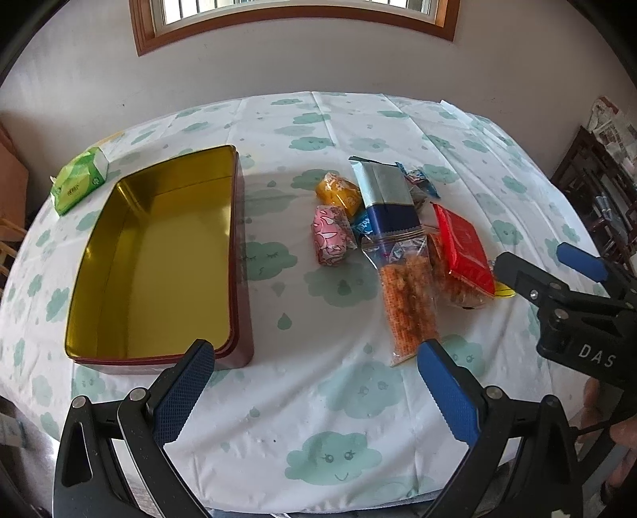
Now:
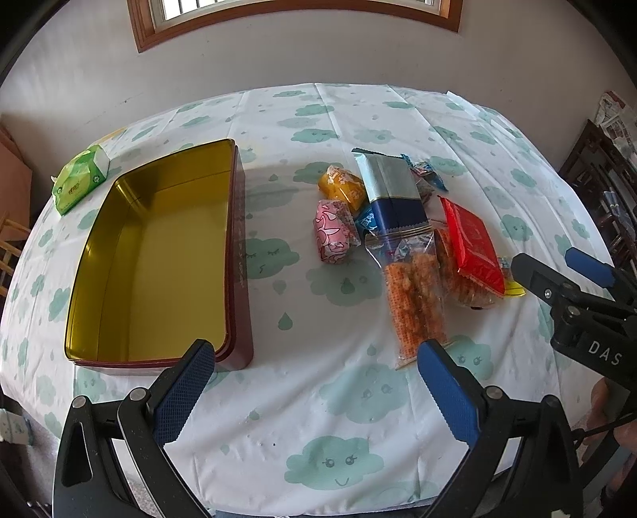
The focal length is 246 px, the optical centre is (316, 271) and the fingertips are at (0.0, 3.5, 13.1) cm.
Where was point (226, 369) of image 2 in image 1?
[227, 367]
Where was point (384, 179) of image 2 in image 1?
[379, 185]
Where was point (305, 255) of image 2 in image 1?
[303, 258]
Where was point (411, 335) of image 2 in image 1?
[405, 333]
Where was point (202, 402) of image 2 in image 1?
[203, 401]
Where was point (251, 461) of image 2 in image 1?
[251, 458]
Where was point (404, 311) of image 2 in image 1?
[399, 310]
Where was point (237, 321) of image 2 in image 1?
[240, 320]
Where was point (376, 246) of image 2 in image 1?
[372, 248]
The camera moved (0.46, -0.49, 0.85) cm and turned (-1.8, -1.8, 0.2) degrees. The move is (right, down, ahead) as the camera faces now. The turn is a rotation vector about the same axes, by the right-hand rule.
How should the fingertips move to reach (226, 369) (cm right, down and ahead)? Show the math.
In image 1: (227, 367)
Lens distortion: large, but it has little effect on this depth
With the camera's turn undone = (227, 367) rotated by (1.8, 1.8, -0.2) degrees = (237, 358)
Shift in x = 237 - 226 = 11 px
Pixels from centre = 237 - 316 = -79 px
Depth = (focal length * move right - pixels from centre * move ahead) / shift = (246 * 0.46 - (-79) * 0.85) / 11 = (113.16 - (-67.15)) / 11 = 180.31 / 11 = 16.4 cm
Right of the camera: about -6.7 cm
Down from the camera: about 7.4 cm
Offset = (right, down, depth) - fingertips = (-6.7, 7.4, 16.4) - (0.0, 3.5, 13.1) = (-6.7, 3.9, 3.3) cm
Would the fingertips close on that exact spot? no
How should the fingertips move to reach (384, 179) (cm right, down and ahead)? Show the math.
In image 1: (379, 185)
Lens distortion: small
With the camera's turn undone = (379, 185) rotated by (1.8, 1.8, -0.2) degrees = (388, 175)
Shift in x = 388 - 384 = 4 px, too small to triangulate
Depth: about 19.5 cm
Right of the camera: about 5.8 cm
Down from the camera: about -7.9 cm
Offset = (right, down, depth) - fingertips = (5.8, -7.9, 19.5) - (0.0, 3.5, 13.1) = (5.8, -11.4, 6.4) cm
Would the fingertips close on that exact spot? no
